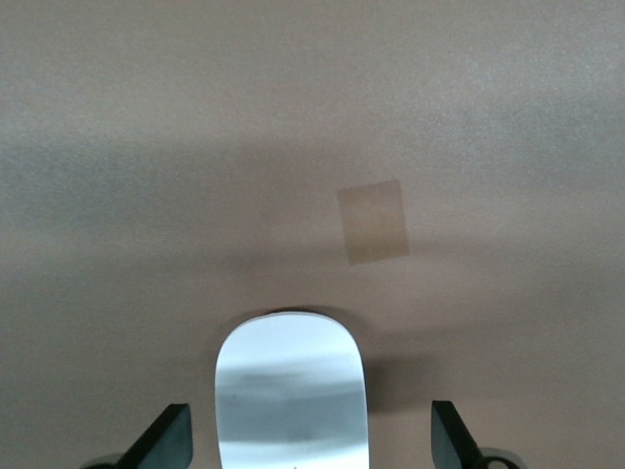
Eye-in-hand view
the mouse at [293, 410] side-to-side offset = left 0.8 centimetres
